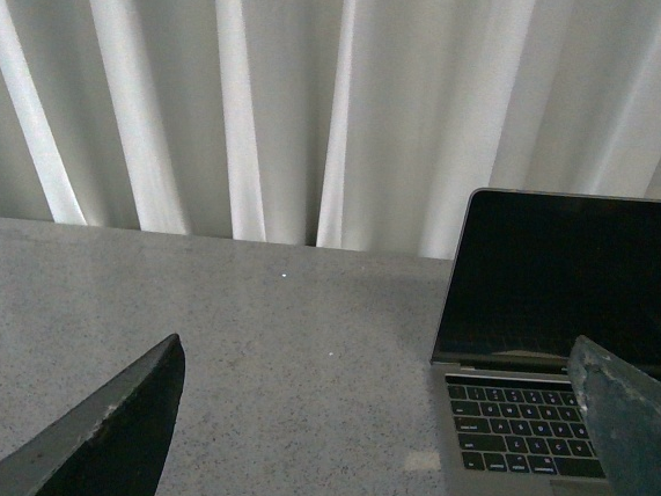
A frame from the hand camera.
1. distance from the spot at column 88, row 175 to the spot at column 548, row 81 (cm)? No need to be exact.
approx 63 cm
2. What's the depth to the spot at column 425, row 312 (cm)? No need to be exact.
Roughly 57 cm from the viewpoint.
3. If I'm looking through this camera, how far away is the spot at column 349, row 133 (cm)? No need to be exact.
I'd say 58 cm.
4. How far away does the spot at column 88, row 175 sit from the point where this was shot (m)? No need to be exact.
Estimated at 0.67 m.
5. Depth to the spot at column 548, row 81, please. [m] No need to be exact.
Around 0.54 m.
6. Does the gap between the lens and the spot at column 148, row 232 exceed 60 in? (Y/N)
N
